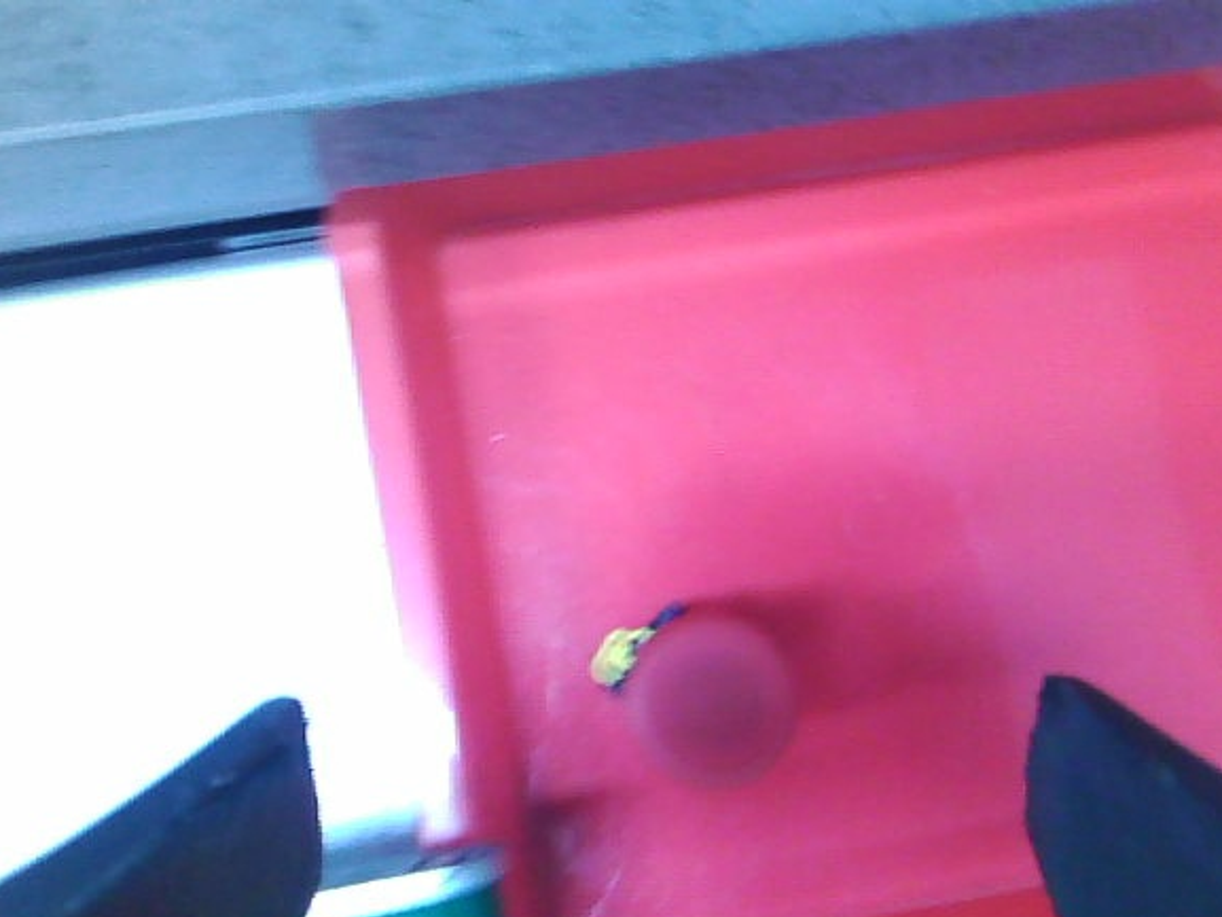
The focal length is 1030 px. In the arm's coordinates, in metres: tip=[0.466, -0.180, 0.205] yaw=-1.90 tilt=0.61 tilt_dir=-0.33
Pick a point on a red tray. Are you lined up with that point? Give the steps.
Red tray: pixel (962, 392)
Where the gripper would land if lowered straight down: (686, 758)
Gap right in the image ≈ 0.089 m
Gap up in the image ≈ 0.105 m
Image right, in the arm's axes = (cos(yaw), sin(yaw)) = (cos(-1.90), sin(-1.90)) = (-0.323, -0.946)
Image up, in the arm's axes = (-sin(yaw), cos(yaw)) = (0.946, -0.323)
Move = gap right * image right + gap up * image up = 0.089 * (-0.323, -0.946) + 0.105 * (0.946, -0.323) = (0.071, -0.118) m
New position = tip + move = (0.466, -0.180) + (0.071, -0.118) = (0.537, -0.298) m
Distance to move = sqrt(0.071^2 + (-0.118)^2) = 0.138 m
Lined up (within 0.02 m)? 0.138 >= 0.02, so no
